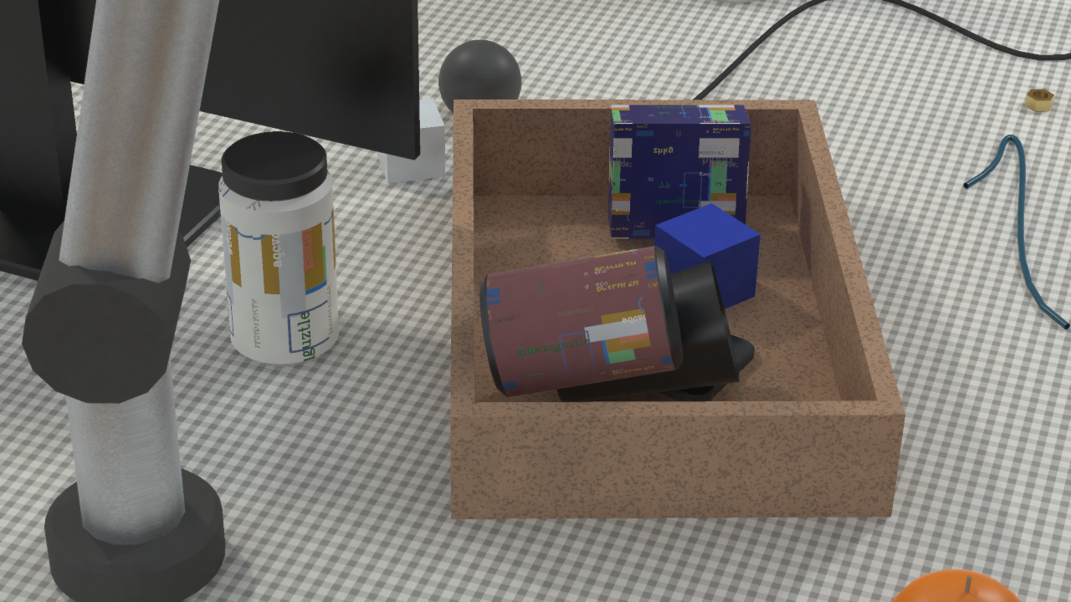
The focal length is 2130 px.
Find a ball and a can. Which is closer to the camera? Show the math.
Ball: at (479, 73), depth ≈ 160.9 cm
Can: at (581, 322), depth ≈ 122.5 cm
Comparison: 122.5 < 160.9
Answer: can
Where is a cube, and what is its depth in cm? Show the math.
Location: (715, 244)
Endpoints: (665, 221), (756, 280)
Size in the image = √((756 - 665)² + (280 - 221)²) = 108 px
Actual size ≈ 7.3 cm
Depth = focal length × actual size / size in the image = 2130 × 7.3 / 108 = 144.0 cm
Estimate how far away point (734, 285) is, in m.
1.430
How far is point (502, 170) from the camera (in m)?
1.544
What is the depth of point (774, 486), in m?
1.244
